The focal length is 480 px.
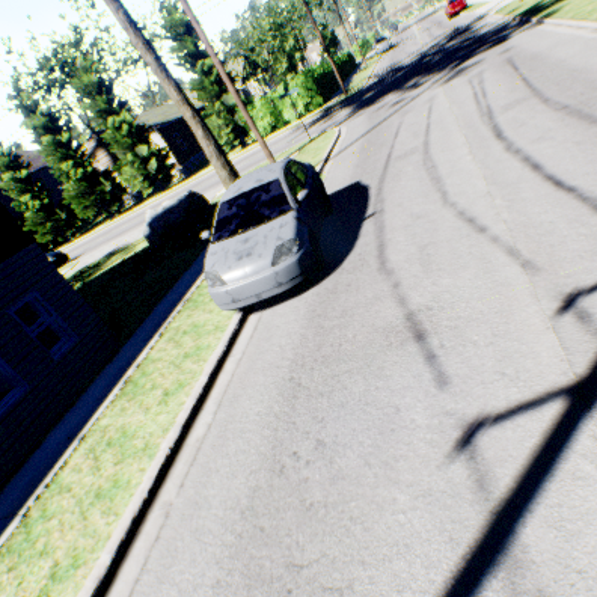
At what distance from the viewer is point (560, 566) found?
101 inches

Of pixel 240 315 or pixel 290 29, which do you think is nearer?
pixel 240 315

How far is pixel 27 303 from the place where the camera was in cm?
1453

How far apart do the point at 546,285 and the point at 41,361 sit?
11.7m

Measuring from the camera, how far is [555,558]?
2.61m

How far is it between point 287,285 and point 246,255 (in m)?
0.83

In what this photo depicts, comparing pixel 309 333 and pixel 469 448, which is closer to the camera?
pixel 469 448

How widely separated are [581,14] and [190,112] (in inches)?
559

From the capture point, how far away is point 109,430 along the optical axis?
709cm

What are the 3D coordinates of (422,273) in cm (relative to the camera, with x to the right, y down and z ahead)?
(170, -33, 641)

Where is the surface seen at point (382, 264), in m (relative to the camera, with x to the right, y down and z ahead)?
(1.31, -0.51, 7.34)

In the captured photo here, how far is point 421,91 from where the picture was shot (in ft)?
64.3

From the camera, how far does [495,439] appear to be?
11.6 feet

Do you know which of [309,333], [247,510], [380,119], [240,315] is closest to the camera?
[247,510]

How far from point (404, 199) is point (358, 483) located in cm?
663

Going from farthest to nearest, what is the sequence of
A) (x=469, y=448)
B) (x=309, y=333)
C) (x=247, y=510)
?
(x=309, y=333), (x=247, y=510), (x=469, y=448)

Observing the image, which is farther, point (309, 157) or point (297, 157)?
point (297, 157)

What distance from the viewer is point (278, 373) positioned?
6191 millimetres

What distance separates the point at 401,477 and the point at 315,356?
2494mm

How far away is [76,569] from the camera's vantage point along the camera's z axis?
476 cm

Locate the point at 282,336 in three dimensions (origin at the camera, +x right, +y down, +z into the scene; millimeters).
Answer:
(-199, 567, 7023)

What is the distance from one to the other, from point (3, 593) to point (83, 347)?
29.8 ft

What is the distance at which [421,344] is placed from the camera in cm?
507
